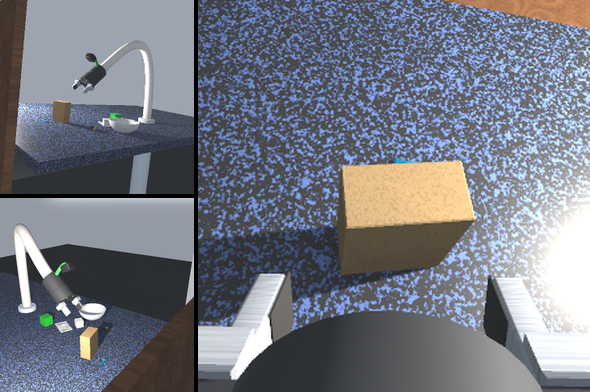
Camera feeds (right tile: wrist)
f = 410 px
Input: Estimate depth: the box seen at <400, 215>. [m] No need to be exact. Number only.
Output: 0.22
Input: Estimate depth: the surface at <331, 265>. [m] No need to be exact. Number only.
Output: 0.29
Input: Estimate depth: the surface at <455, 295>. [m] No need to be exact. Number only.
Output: 0.29
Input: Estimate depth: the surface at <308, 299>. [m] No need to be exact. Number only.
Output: 0.28
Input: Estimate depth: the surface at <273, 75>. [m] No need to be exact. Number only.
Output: 0.36
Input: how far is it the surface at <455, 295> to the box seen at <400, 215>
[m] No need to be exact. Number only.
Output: 0.11
